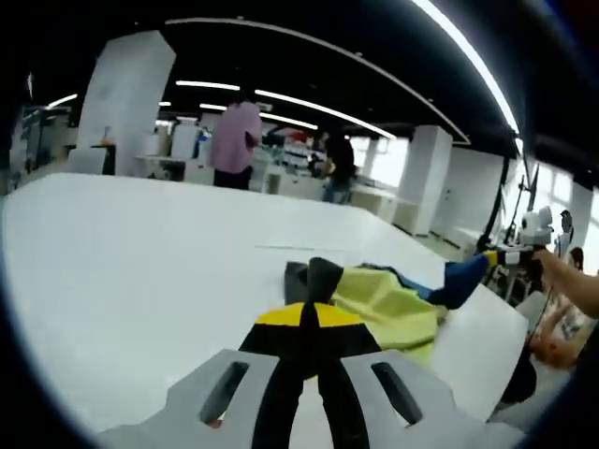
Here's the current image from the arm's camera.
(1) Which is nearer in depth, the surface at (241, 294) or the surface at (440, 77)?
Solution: surface at (241, 294)
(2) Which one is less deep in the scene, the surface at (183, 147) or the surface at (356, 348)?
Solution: surface at (356, 348)
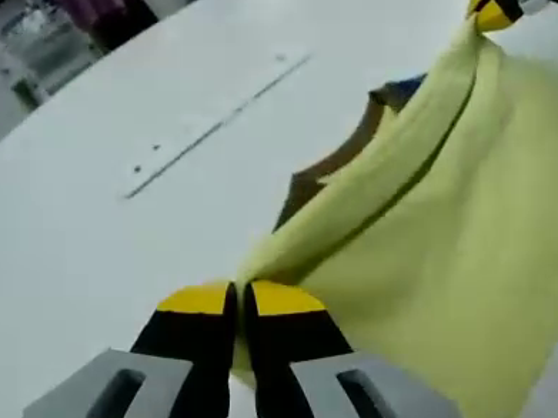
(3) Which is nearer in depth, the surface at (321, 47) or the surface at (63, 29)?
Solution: surface at (321, 47)
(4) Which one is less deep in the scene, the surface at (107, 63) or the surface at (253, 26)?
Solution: surface at (253, 26)
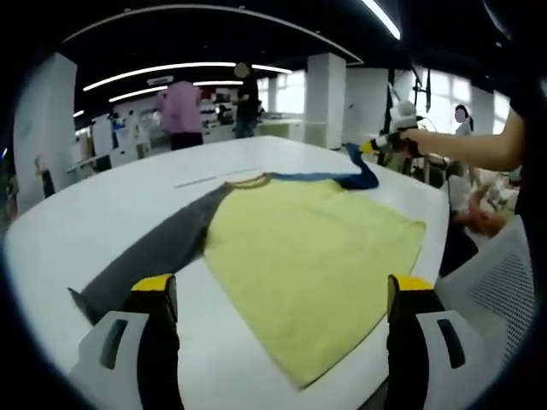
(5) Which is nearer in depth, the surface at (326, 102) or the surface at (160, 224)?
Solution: surface at (160, 224)
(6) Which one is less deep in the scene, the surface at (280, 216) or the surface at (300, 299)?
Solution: surface at (300, 299)
